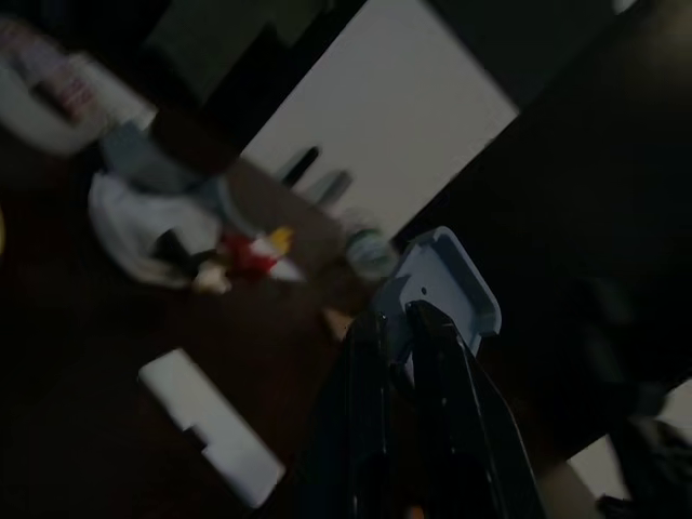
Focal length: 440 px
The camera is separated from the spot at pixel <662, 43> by 33 in.
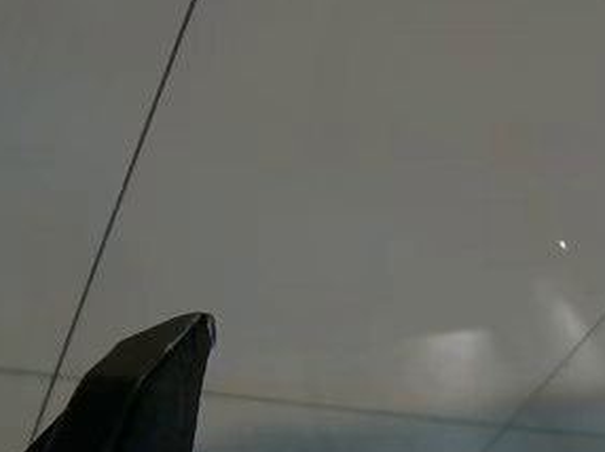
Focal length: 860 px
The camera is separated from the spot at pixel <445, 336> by 38 in.
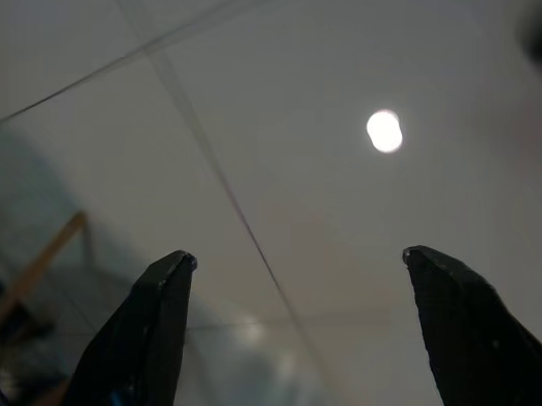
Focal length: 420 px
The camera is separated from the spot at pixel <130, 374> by 3 in.
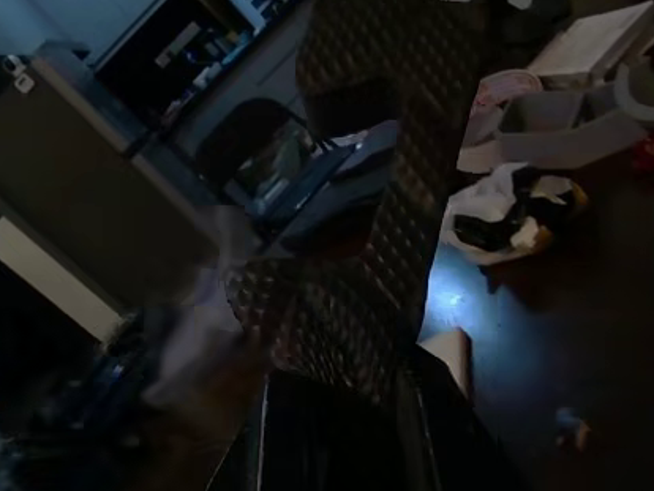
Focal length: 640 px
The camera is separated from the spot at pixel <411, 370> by 4 in.
